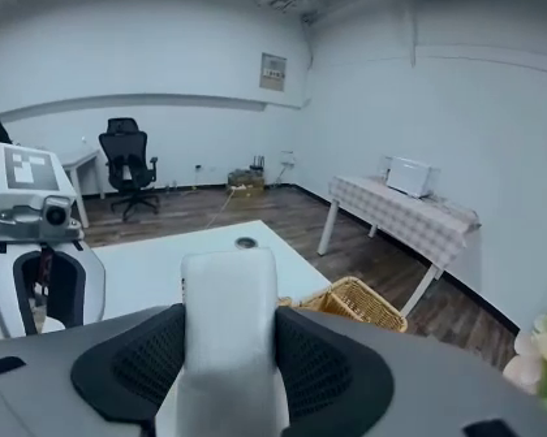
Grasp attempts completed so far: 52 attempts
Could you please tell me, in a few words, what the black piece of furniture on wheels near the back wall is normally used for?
Sitting on, usually at a desk.
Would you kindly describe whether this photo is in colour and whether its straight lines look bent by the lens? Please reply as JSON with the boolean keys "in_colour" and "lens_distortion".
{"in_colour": true, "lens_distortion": true}
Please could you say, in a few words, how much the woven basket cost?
Sorry, the photo can't show that.
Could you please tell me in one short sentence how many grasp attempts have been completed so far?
So far, 52 grasp attempts have been completed.
Determine whether the spot at pixel <250, 332> is positioned at a distance of less than 0.2 meters from the camera.
yep
I wonder if the point seen at <231, 331> is further away from the camera than the spot at pixel <275, 108>.
nope
